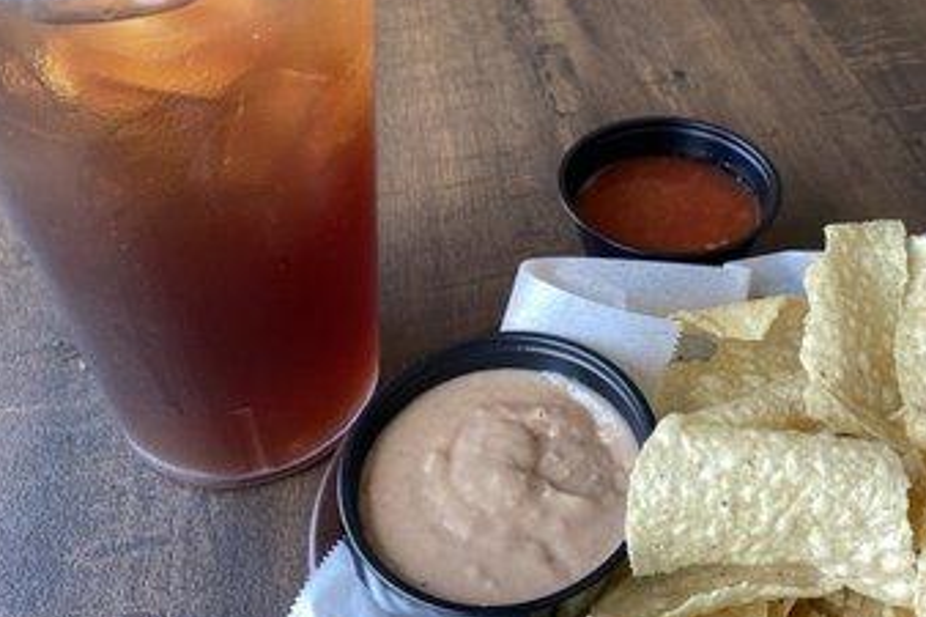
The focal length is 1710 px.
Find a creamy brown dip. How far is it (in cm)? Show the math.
Pixel: (499, 486)
Edge pixels: (363, 522), (636, 448)
Apparent size = √((636 − 363)² + (522 − 448)²) = 283 px
True size ≈ 6.5 cm
Depth = focal length × true size ÷ apparent size = 1710 × 6.5 ÷ 283 = 39.3 cm
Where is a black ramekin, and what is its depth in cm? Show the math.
Pixel: (442, 374)
Edge pixels: (453, 612), (519, 333)
Apparent size = √((519 − 453)² + (612 − 333)²) = 287 px
True size ≈ 6.9 cm
Depth = focal length × true size ÷ apparent size = 1710 × 6.9 ÷ 287 = 41.1 cm
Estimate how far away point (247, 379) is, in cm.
41.3
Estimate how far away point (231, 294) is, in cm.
39.6
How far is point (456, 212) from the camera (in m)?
0.52
